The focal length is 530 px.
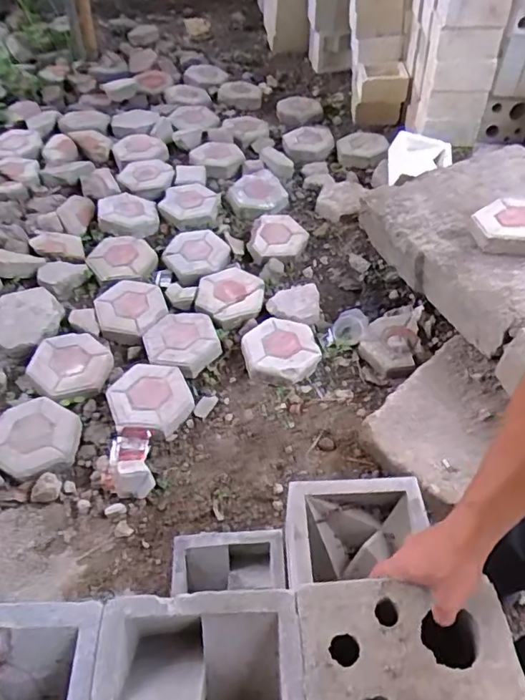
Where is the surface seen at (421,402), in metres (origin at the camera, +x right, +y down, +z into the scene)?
(0.375, 0.124, 1.260)

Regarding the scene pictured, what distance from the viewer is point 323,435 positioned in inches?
51.78

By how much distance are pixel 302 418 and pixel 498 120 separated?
1664mm

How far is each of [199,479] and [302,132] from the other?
1.49 meters

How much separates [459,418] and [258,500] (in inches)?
19.63

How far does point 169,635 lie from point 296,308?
1.06m

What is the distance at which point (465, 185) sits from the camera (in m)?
1.68

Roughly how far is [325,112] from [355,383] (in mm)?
1504

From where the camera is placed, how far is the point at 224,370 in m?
1.46

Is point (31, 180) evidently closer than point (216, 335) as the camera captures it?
No

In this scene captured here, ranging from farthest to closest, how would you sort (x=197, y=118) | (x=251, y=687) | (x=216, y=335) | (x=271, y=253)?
(x=197, y=118)
(x=271, y=253)
(x=216, y=335)
(x=251, y=687)

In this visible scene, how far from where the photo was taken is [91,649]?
519mm

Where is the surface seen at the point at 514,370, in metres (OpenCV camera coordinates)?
(0.581, 0.047, 1.232)

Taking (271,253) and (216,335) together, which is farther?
(271,253)

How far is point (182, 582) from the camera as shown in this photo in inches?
36.71

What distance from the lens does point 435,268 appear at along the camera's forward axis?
56.14 inches

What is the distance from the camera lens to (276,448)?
130.3 cm

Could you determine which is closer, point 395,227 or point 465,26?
point 395,227

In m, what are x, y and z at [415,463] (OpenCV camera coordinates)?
(0.335, 0.249, 1.172)

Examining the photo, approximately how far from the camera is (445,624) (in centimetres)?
51.6

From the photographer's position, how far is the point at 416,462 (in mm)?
1176

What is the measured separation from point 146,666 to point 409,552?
0.937ft

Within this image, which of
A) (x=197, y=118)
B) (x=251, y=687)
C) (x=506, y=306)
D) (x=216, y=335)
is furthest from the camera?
(x=197, y=118)
